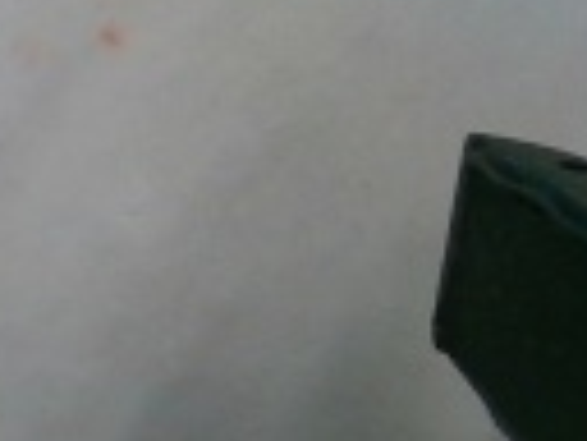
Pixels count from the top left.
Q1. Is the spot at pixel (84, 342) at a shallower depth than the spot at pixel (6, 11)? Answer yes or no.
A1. yes

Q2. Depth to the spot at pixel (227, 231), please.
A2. Around 5.3 inches.

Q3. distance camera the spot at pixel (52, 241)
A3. Around 5.4 inches.

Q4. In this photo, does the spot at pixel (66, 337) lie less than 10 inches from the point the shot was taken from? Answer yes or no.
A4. yes

